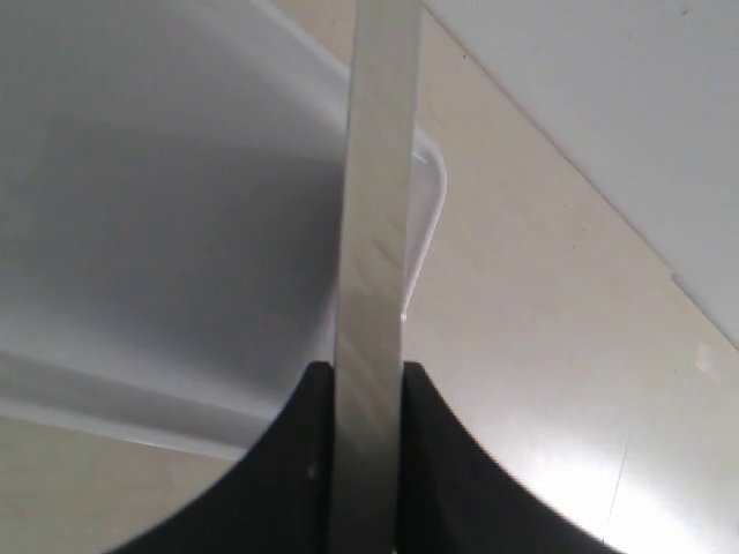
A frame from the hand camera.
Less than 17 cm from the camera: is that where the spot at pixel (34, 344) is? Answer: No
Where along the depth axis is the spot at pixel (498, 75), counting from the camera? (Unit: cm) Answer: 37.9 cm
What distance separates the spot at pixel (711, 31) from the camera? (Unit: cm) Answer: 28.0 cm
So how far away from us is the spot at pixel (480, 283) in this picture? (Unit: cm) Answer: 38.9 cm
